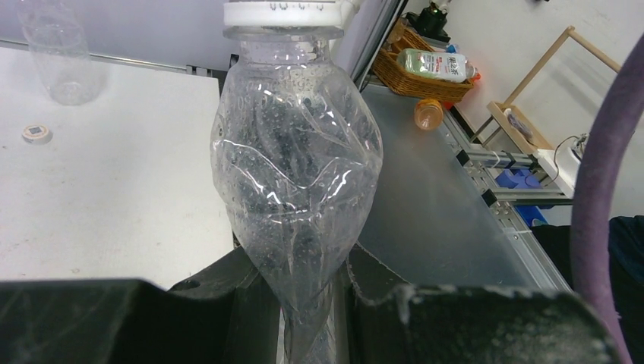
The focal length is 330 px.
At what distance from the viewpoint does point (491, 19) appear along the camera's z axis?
227.4cm

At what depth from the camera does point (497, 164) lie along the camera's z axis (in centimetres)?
80.2

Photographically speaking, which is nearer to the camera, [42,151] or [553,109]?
[42,151]

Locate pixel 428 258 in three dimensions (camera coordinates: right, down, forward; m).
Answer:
(0.184, 0.123, 0.554)

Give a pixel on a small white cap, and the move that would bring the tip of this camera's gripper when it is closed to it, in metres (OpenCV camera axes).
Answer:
(36,134), offset (-0.380, -0.087, 0.291)

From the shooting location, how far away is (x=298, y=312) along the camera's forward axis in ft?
0.29

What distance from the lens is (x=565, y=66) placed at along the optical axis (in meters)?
1.90

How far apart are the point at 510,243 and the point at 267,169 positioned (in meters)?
0.71

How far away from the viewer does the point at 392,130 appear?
76.5cm

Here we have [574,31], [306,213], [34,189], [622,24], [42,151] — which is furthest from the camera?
[574,31]

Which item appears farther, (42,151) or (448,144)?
(448,144)

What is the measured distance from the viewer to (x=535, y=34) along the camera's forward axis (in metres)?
2.03

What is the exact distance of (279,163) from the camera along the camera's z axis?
0.267 ft

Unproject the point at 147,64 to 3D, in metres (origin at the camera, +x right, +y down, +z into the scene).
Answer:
(-0.337, -0.238, 0.637)

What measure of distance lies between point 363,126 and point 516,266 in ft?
2.17

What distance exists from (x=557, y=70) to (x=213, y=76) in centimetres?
211.4

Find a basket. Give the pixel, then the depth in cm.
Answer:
(427,87), 87.0 cm

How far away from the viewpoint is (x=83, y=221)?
0.40 metres

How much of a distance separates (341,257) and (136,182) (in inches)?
17.70
